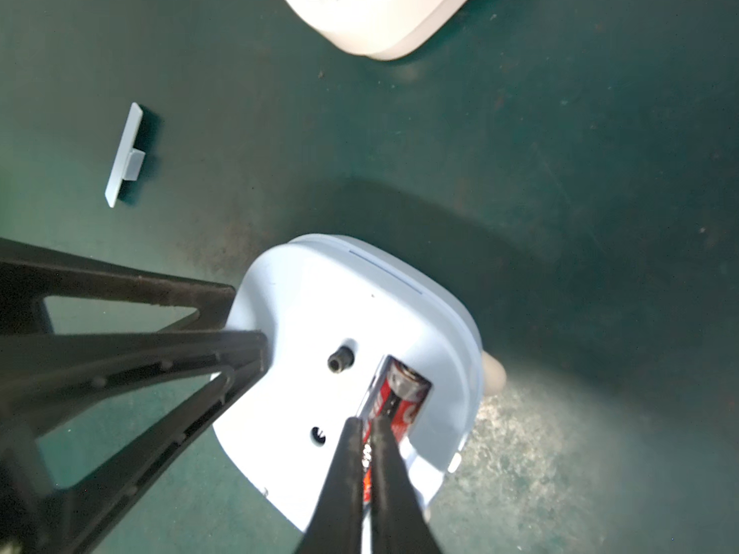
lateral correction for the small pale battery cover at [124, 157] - Left by 5.4 in
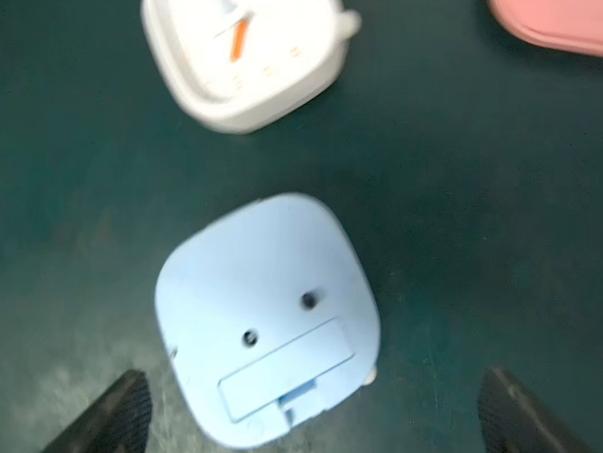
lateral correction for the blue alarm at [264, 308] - Left by 0.8 in
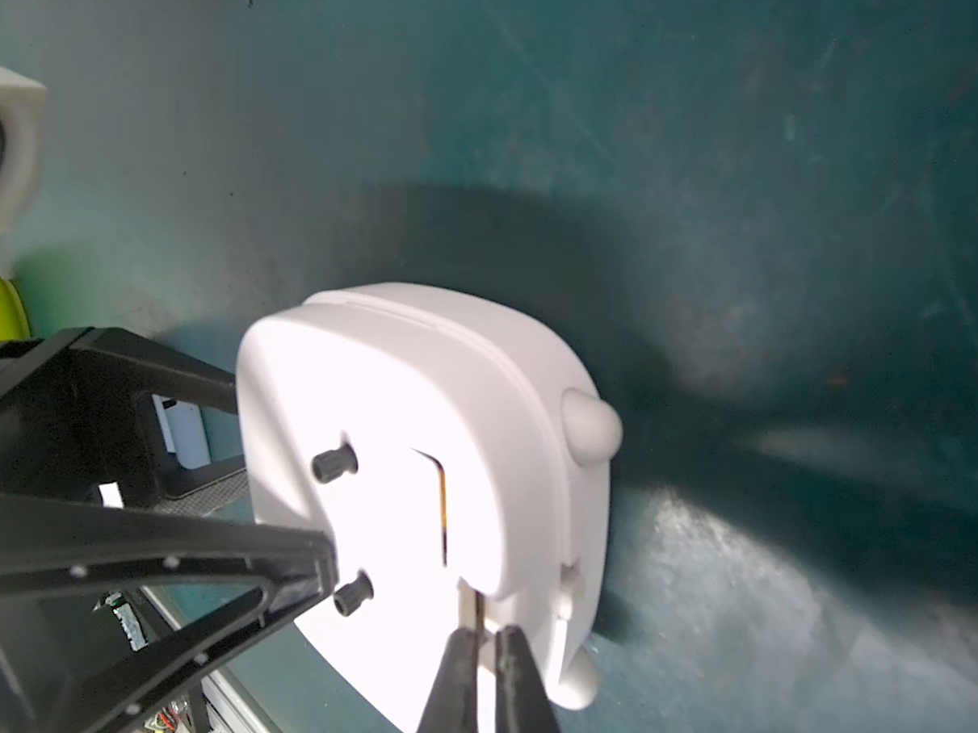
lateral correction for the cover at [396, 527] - Left by 0.6 in
